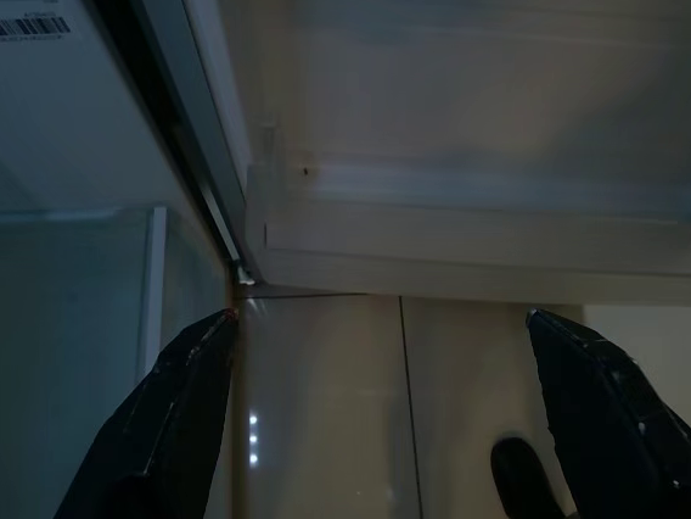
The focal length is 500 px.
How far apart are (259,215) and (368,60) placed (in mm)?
136

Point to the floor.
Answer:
(322,425)

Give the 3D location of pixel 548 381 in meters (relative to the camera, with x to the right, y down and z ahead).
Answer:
(0.041, 0.025, 0.099)

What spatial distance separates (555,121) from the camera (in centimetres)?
35.5

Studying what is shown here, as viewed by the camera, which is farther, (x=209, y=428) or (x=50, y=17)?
(x=50, y=17)

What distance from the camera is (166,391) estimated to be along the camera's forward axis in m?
0.078

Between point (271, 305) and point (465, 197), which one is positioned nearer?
point (465, 197)

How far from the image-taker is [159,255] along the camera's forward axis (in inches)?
16.05

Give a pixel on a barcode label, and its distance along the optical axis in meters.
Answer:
(12, 28), 0.246 meters

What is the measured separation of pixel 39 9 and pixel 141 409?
9.63 inches

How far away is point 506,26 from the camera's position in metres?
0.287

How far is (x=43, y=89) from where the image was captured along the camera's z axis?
0.286m

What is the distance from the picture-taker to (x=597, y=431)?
0.080 metres

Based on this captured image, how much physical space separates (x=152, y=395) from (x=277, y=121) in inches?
11.83

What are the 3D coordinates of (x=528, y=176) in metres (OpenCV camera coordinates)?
(0.153, -0.069, 0.412)

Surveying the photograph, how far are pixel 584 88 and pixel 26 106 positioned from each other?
1.152 ft

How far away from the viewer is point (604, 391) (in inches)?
3.09

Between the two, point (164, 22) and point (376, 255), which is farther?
point (376, 255)

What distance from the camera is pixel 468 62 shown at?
1.017 feet
